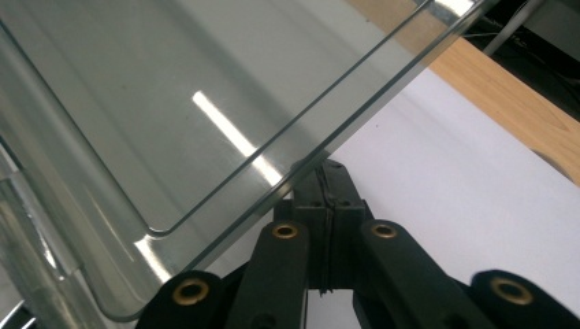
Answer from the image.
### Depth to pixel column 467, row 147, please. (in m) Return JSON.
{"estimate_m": 0.163}

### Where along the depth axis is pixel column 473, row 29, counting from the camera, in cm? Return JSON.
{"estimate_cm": 144.2}

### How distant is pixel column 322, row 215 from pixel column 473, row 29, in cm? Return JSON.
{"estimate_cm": 176.2}

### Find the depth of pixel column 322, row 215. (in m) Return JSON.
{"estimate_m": 0.079}

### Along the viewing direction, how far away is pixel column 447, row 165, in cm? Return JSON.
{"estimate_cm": 15.4}

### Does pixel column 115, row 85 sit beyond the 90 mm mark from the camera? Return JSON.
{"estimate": true}

